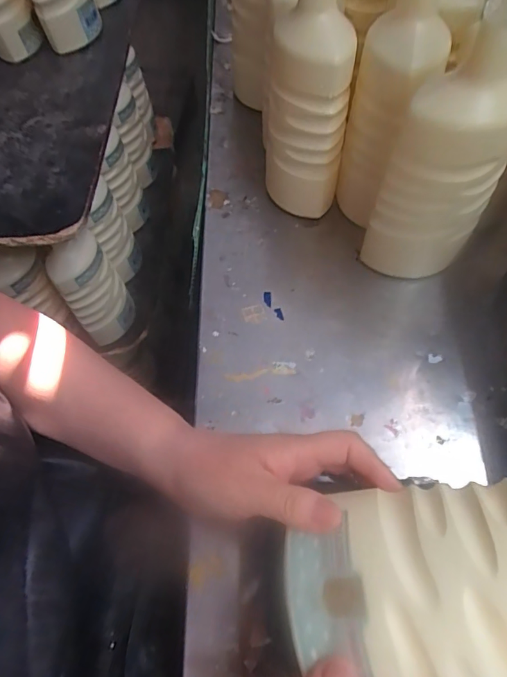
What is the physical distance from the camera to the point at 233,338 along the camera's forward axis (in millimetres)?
441

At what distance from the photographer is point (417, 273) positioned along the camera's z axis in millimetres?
475

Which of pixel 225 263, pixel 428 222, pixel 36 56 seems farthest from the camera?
pixel 36 56

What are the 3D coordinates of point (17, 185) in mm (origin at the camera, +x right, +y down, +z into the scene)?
(-283, -180, 532)

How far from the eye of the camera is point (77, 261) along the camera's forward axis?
22.72 inches

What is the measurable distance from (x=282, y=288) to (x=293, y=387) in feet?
0.361

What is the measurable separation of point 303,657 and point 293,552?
0.048 meters

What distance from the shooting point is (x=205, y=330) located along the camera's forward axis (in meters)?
0.446

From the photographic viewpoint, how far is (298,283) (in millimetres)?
471

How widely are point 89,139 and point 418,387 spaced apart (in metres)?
0.482

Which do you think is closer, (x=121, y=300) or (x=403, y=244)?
(x=403, y=244)

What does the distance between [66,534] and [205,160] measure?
43.4 centimetres

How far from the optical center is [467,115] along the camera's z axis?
0.335 meters

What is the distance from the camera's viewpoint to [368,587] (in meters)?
0.224

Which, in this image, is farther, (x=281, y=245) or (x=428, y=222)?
(x=281, y=245)

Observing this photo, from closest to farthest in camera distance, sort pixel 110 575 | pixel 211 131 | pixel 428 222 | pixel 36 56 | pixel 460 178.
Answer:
pixel 110 575 → pixel 460 178 → pixel 428 222 → pixel 211 131 → pixel 36 56

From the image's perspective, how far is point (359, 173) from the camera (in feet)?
1.533

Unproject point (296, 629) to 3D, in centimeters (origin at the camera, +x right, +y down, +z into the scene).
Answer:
(2.1, 15.0, 22.7)

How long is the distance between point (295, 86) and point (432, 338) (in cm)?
25.9

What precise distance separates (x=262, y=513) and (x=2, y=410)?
182mm

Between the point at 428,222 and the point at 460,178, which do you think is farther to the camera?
the point at 428,222

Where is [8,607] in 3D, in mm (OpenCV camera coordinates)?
(-127, 140, 223)

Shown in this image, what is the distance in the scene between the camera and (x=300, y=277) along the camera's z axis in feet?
1.558
